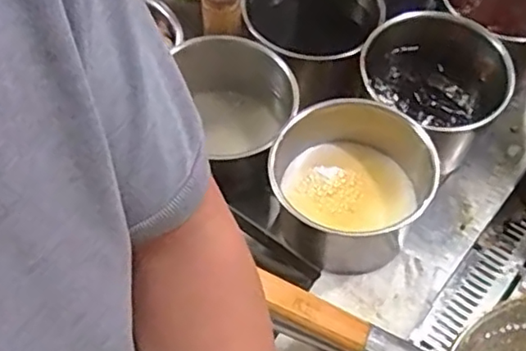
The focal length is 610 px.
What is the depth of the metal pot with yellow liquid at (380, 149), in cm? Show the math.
Opposite edges: (354, 100), (354, 275)
Actual size ≈ 19.9 cm
Apparent size = 275 − 100 = 175 px
Distance = focal length × actual size / apparent size = 610 × 19.9 / 175 = 69.4 cm
